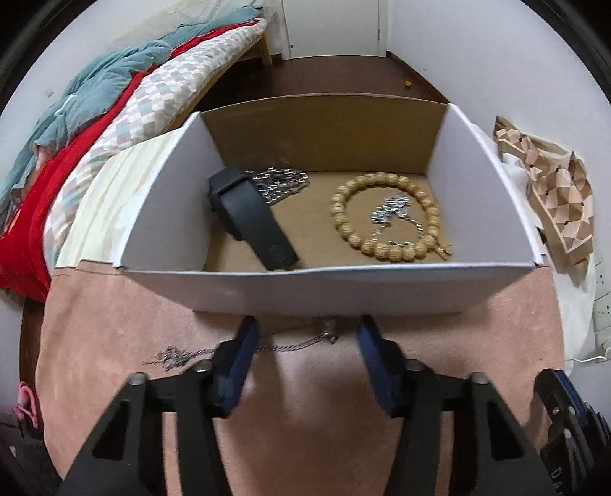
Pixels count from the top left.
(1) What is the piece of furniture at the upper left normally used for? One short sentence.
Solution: It is used for sleeping.
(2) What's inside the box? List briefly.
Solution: black wristband, beaded bracelet, silver chains
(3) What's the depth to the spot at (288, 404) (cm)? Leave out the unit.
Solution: 11.2
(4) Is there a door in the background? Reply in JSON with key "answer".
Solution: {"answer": "yes"}
